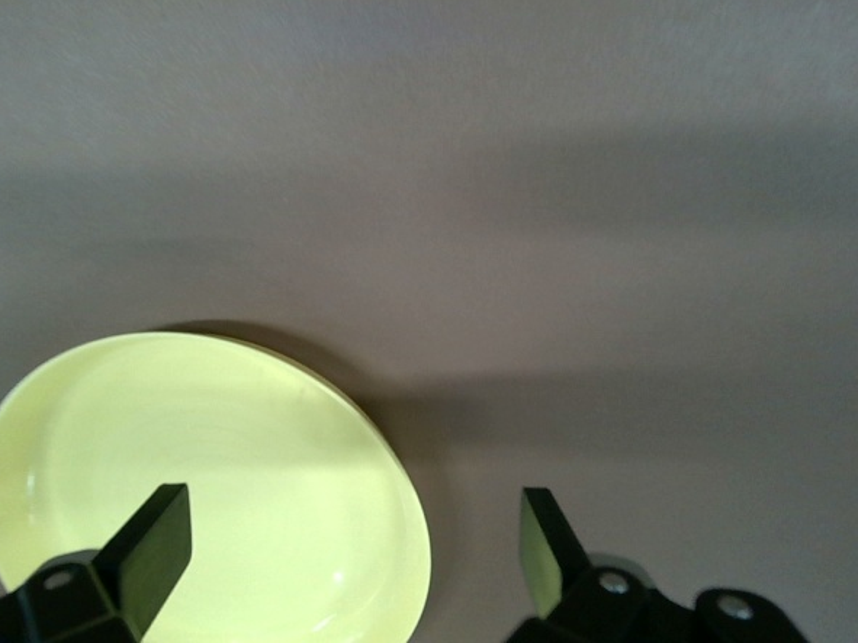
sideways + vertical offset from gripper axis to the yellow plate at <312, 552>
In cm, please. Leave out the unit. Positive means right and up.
-2.5, -5.5
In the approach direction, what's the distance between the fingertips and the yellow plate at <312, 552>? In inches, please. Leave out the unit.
2.6
